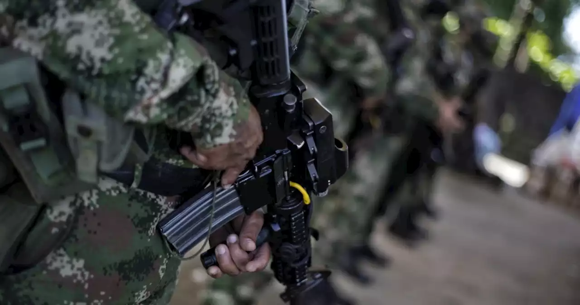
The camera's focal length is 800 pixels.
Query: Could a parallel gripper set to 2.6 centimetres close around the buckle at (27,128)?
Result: nope
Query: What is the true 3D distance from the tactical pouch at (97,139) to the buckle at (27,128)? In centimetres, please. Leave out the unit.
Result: 10.1
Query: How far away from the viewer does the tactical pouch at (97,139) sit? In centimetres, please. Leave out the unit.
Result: 119.3
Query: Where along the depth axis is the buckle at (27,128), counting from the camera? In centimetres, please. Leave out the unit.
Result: 117.4
